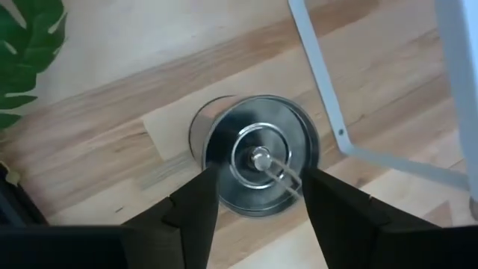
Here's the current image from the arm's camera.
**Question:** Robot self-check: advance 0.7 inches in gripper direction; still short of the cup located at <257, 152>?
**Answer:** yes

